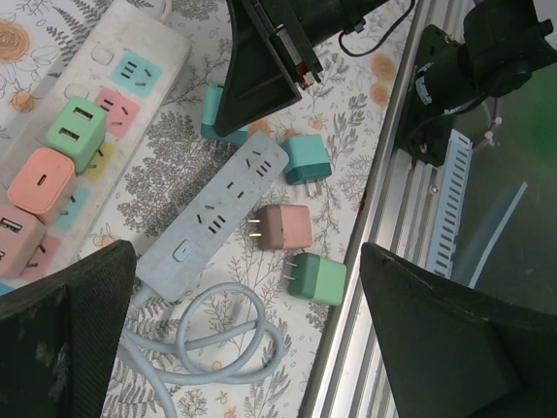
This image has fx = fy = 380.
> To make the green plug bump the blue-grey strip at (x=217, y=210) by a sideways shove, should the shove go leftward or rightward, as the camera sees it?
Rightward.
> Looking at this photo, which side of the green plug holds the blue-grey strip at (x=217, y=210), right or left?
Right.
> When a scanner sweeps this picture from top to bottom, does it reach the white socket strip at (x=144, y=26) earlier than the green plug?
Yes.
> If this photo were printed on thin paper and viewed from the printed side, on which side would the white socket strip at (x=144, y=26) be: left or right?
Left.
